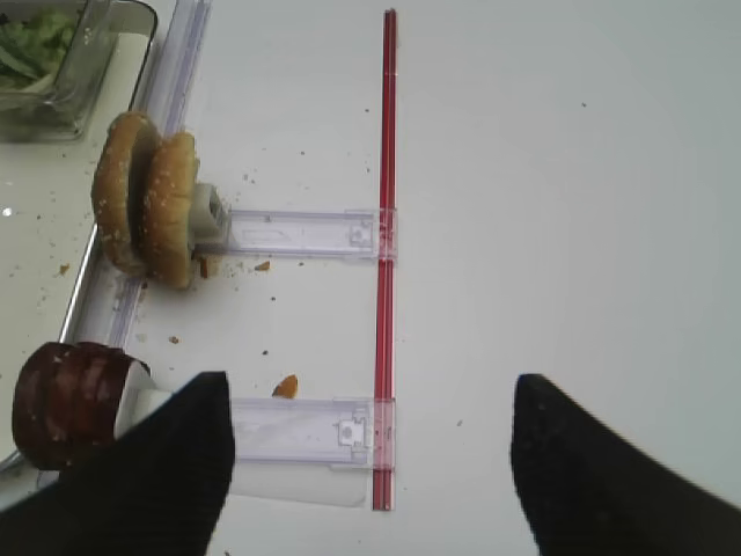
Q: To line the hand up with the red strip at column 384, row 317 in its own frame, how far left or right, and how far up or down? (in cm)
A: 0.9 cm right; 9.2 cm down.
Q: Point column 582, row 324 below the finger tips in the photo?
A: No.
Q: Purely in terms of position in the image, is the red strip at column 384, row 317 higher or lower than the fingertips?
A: Higher.
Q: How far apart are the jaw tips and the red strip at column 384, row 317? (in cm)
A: Approx. 24.0 cm.
